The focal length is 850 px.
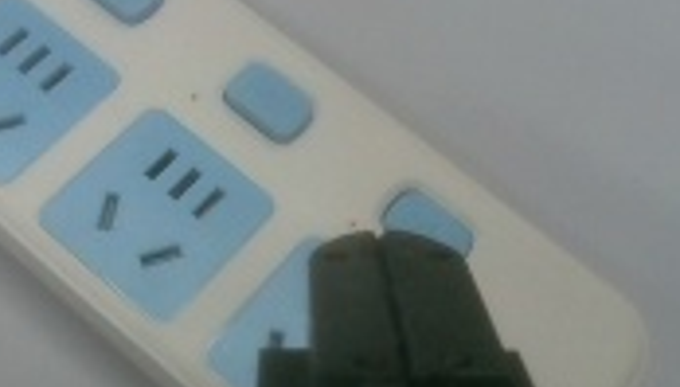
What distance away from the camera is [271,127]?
173mm

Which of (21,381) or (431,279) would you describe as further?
(21,381)

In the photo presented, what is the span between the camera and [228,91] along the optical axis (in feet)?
0.573

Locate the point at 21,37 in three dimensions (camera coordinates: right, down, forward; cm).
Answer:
(-6.6, -3.2, 17.6)

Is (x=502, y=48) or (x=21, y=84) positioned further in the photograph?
(x=502, y=48)

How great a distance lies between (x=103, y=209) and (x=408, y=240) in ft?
0.213

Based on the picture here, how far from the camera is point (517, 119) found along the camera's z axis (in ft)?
0.719

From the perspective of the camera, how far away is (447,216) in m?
0.172

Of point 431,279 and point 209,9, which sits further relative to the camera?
point 209,9

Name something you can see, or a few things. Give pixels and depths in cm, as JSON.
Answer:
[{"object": "white power strip", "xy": [119, 170], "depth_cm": 16.6}]

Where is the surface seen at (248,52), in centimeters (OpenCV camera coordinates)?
(-2.0, -3.0, 18.2)

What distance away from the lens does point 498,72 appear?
224mm

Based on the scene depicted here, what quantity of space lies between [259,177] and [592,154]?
0.093m

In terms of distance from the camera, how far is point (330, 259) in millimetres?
121

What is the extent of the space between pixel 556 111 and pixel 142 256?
116 mm

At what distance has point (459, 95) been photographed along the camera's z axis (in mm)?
220

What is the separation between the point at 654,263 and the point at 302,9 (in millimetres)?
109

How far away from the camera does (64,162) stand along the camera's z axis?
6.51 inches
